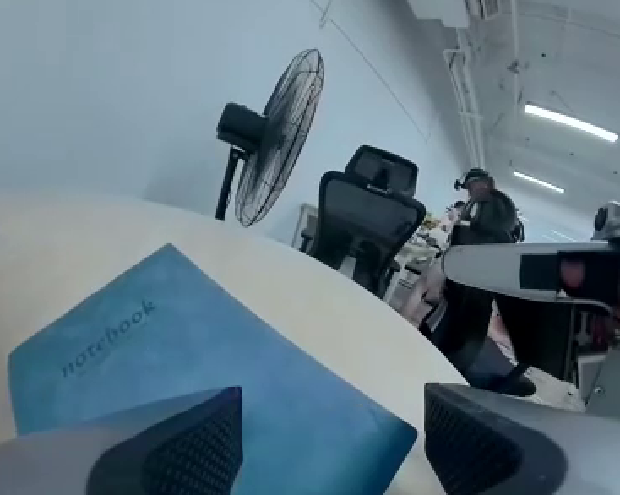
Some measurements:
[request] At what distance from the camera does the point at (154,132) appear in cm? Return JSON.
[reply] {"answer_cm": 121}
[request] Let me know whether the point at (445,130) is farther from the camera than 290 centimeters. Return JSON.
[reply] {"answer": true}
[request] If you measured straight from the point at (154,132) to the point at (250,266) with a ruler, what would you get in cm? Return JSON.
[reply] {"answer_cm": 122}
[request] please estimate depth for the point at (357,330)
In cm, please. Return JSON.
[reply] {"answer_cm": 35}
